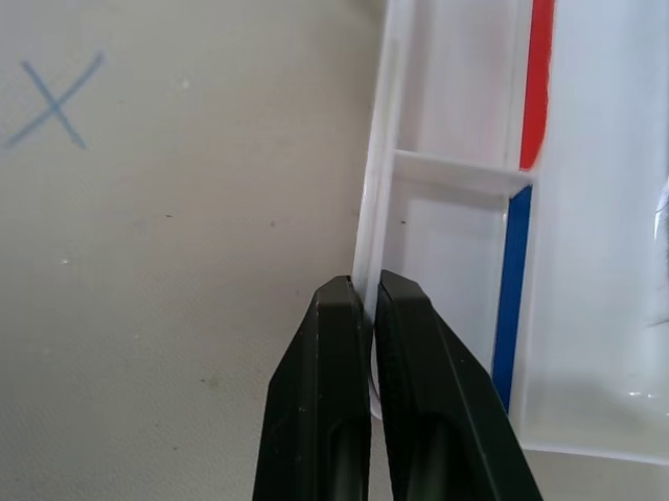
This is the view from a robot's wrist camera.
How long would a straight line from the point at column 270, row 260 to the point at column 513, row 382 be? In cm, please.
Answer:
7.2
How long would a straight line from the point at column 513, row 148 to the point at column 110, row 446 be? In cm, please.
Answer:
13.2
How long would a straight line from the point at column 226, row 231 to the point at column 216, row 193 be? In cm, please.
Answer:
1.1
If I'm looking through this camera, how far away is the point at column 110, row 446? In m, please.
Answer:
0.100
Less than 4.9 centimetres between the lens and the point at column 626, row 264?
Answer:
No
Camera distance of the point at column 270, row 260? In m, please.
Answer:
0.111
